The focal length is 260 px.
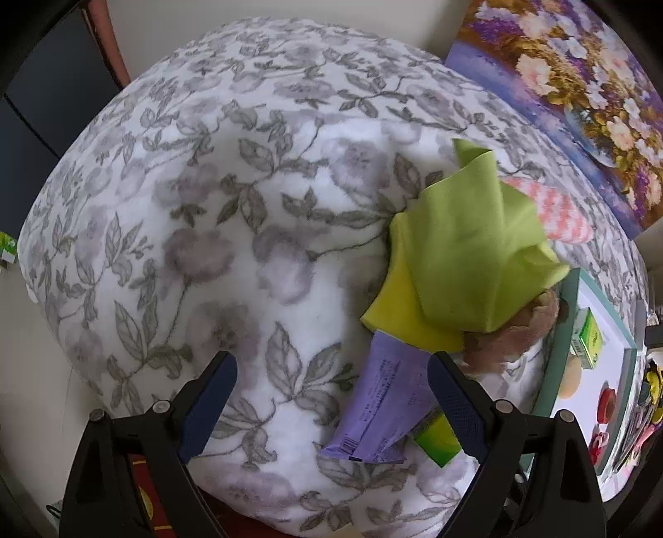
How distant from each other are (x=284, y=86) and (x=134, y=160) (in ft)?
0.655

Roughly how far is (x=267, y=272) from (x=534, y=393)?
0.279 metres

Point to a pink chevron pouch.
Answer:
(555, 211)

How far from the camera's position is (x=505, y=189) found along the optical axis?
13.4 centimetres

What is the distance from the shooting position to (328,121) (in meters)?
0.210

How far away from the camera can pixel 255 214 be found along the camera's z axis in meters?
0.194

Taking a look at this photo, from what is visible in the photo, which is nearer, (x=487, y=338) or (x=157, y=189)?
(x=487, y=338)

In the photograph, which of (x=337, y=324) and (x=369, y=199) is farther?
(x=369, y=199)

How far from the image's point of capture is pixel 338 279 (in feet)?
0.615

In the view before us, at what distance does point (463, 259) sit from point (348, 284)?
85 millimetres

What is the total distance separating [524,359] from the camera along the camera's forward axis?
0.602 ft

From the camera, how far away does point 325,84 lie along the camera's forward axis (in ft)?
0.797

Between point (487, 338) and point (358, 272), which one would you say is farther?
point (358, 272)

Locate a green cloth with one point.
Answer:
(468, 253)

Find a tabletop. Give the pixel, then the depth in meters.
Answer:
(215,232), 0.188 meters

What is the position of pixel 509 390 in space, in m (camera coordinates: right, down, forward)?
(0.164, 0.097, 0.176)

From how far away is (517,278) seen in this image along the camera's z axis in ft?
0.451

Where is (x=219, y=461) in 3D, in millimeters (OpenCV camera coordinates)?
(-86, 137, 148)

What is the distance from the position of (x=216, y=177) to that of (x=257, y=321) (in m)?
0.136

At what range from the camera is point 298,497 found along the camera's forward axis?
0.145 m

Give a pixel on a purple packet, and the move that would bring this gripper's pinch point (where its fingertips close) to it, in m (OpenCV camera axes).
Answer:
(385, 410), offset (0.033, 0.041, 0.006)
